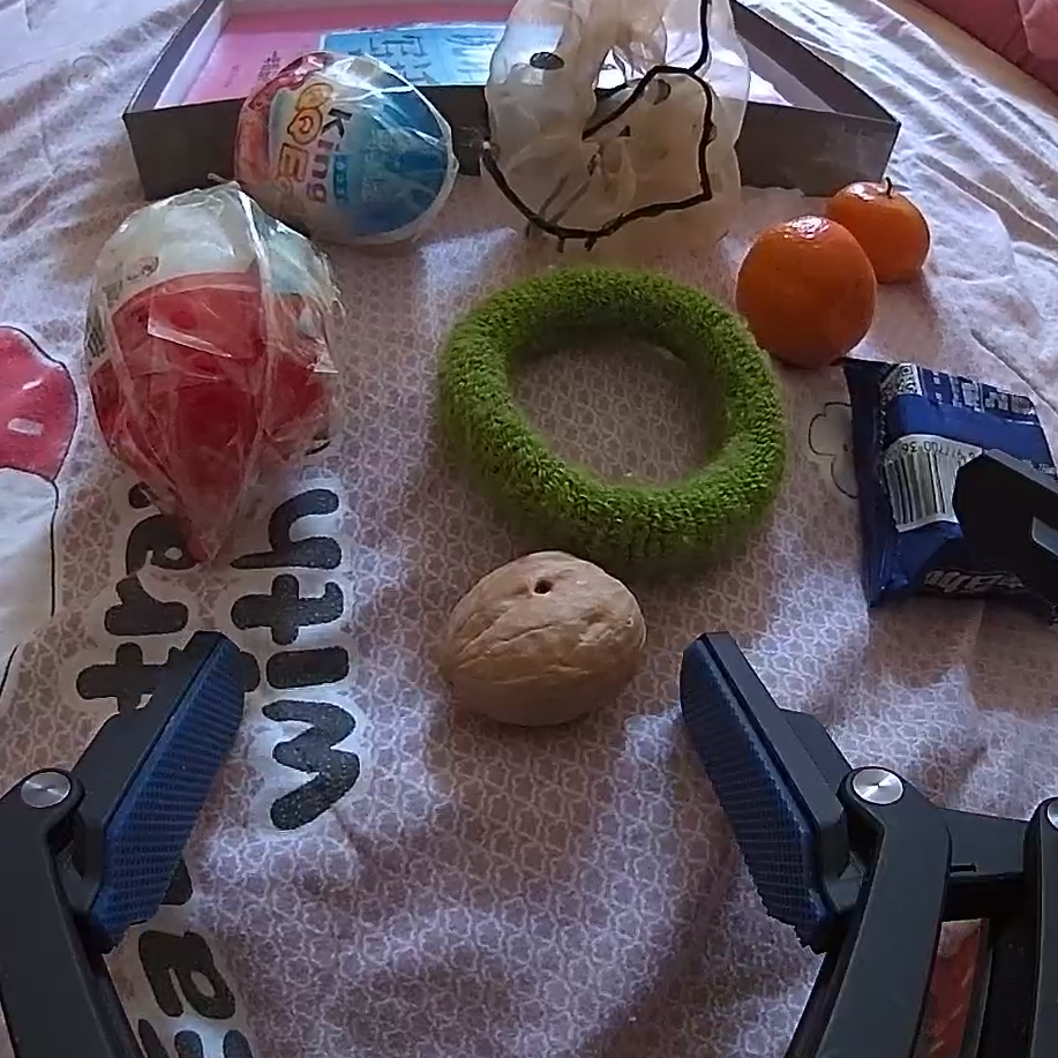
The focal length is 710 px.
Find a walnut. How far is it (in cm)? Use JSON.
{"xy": [546, 637], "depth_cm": 10.8}
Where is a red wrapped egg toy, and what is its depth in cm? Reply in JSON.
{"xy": [209, 368], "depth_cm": 11.2}
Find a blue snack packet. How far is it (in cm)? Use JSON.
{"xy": [931, 495], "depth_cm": 13.2}
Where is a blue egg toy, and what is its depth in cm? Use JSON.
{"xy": [347, 147], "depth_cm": 16.8}
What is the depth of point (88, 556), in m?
0.133
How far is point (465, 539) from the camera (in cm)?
14.3
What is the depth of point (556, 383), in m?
0.167
